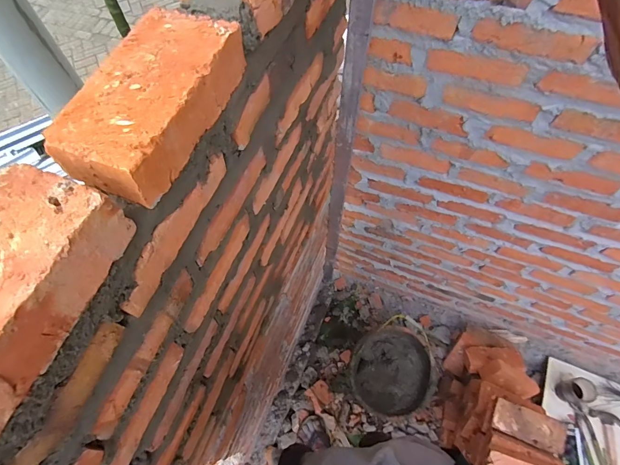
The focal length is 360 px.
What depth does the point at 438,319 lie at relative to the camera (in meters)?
1.39

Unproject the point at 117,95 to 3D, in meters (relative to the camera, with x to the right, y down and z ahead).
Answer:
(-0.137, -0.097, 0.248)

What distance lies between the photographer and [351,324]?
4.620 feet

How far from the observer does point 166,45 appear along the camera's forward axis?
272 millimetres

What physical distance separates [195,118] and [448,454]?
55.0 centimetres

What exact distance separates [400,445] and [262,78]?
519mm

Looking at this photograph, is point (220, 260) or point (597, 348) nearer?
point (220, 260)

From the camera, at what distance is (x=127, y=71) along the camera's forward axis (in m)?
0.26

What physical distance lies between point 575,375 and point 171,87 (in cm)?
148.3

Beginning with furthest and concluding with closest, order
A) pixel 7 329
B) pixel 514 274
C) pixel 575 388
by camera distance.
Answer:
pixel 575 388 → pixel 514 274 → pixel 7 329

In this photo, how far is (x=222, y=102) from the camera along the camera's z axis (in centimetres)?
29.6

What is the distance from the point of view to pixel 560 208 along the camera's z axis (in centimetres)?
80.3

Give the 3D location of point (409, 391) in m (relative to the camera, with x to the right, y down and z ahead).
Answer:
(0.304, 0.496, 1.154)

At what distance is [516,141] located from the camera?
0.71 metres

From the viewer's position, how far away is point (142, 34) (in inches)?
10.91

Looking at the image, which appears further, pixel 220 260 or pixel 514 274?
pixel 514 274

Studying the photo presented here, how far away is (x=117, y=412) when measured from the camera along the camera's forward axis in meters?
0.29

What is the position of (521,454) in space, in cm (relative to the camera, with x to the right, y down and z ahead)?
(47.3, 50.3, 85.6)

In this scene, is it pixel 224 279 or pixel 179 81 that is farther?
pixel 224 279

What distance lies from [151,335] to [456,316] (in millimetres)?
1283

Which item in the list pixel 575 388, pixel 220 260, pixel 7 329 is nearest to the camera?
pixel 7 329

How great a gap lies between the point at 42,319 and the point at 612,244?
39.49 inches

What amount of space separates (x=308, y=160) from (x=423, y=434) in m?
1.07
